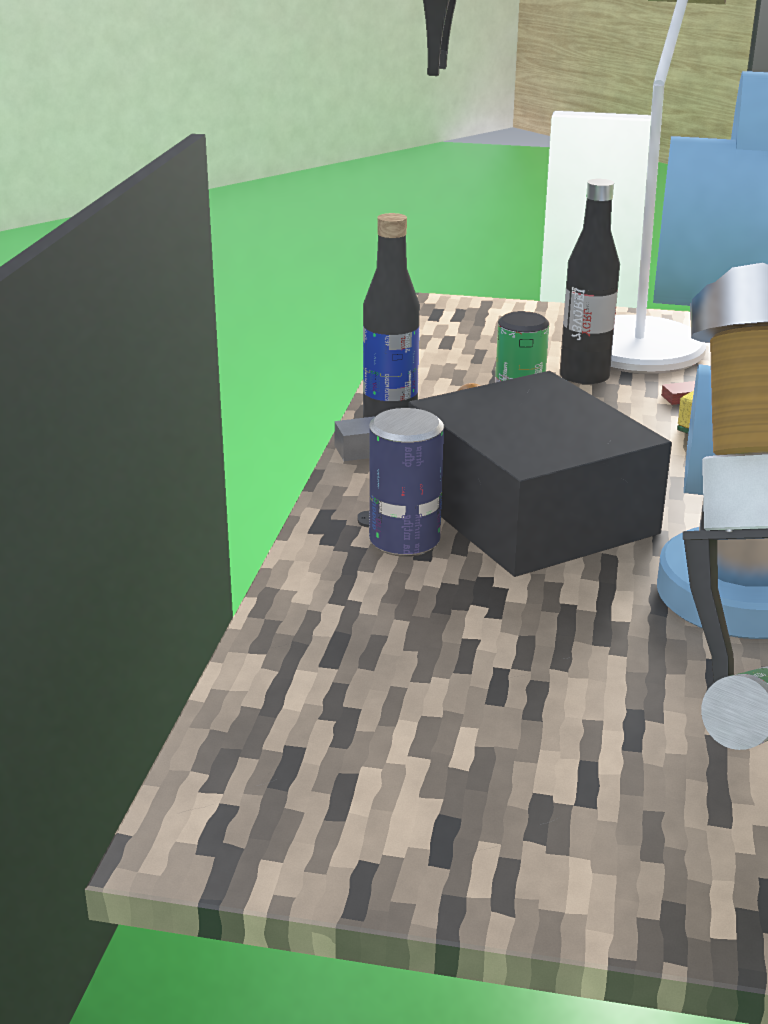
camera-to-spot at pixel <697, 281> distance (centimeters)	84.2
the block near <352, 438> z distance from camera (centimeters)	137.1
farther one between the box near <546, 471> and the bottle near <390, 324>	bottle
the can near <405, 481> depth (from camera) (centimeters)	116.9
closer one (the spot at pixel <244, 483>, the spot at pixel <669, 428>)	spot at pixel <669, 428>
